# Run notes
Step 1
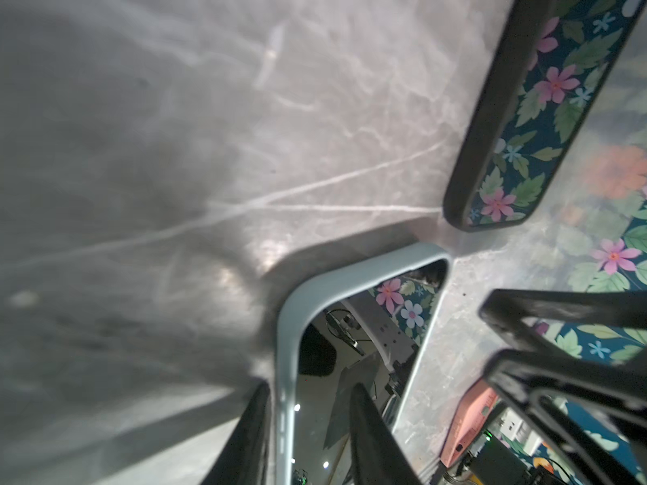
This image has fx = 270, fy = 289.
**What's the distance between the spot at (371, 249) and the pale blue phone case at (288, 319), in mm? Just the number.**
37

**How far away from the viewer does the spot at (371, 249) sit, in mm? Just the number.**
95

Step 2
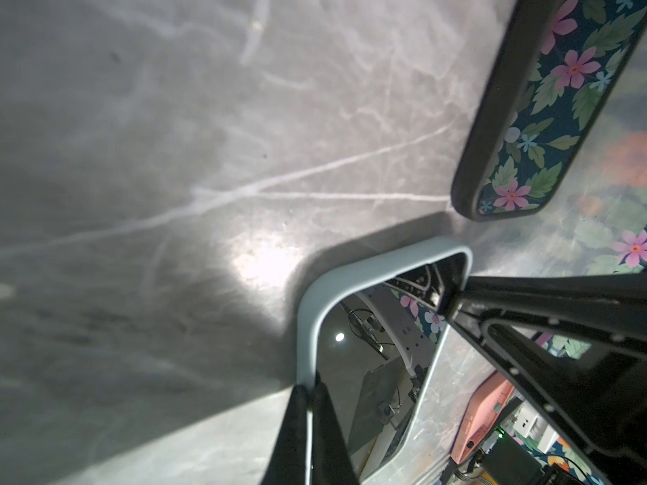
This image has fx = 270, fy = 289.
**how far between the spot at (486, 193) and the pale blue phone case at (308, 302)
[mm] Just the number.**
77

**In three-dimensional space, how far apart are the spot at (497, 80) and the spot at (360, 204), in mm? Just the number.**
58

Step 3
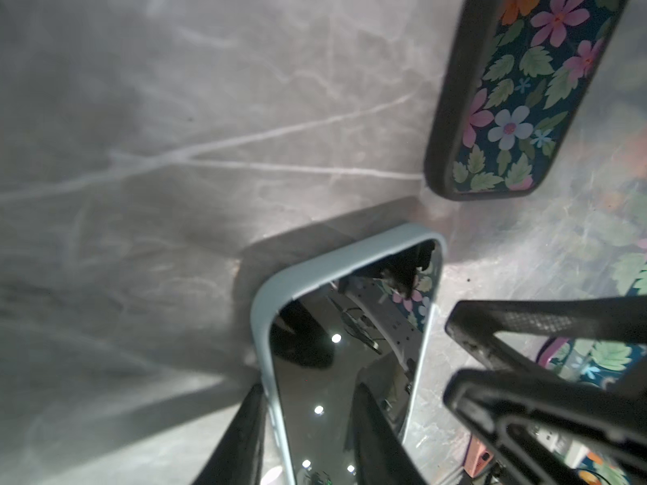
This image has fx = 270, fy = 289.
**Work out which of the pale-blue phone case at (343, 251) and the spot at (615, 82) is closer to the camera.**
pale-blue phone case at (343, 251)

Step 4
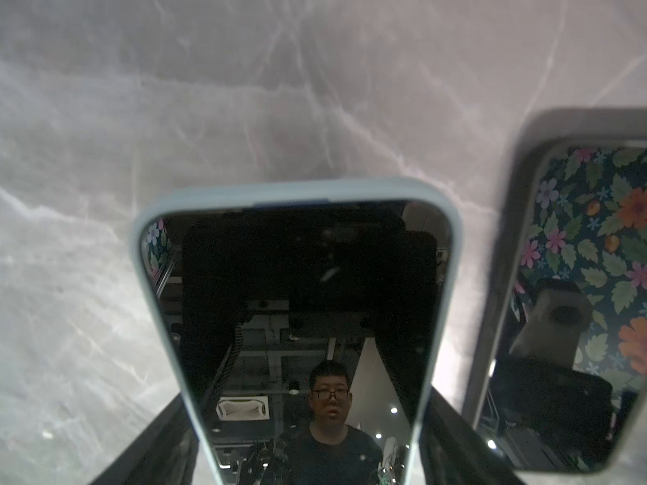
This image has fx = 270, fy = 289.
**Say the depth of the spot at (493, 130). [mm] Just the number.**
107

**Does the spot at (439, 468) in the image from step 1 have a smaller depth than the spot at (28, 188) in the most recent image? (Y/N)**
N

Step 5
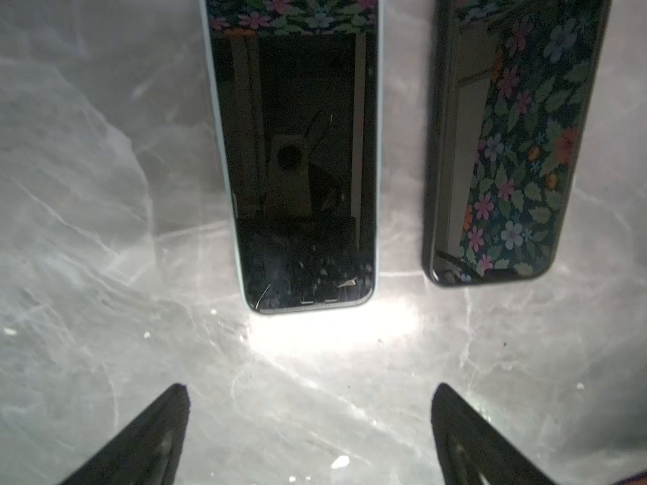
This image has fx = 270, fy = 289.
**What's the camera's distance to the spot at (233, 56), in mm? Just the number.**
115

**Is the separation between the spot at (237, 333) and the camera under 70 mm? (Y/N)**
N

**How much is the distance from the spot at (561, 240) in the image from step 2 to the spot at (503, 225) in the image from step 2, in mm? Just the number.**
119

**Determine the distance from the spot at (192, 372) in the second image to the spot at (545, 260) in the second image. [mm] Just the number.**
257

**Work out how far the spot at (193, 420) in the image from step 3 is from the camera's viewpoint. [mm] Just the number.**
86

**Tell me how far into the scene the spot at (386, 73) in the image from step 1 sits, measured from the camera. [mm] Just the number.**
68

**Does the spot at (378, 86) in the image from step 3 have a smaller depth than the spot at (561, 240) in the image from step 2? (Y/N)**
Y

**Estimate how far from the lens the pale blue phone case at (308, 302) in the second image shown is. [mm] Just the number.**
82

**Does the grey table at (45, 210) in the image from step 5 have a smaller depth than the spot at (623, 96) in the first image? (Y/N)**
Y

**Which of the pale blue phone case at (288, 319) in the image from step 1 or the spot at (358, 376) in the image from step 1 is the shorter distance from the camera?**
pale blue phone case at (288, 319) in the image from step 1

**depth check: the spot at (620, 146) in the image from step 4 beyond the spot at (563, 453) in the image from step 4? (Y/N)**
N

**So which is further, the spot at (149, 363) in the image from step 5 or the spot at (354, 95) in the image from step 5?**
spot at (149, 363) in the image from step 5

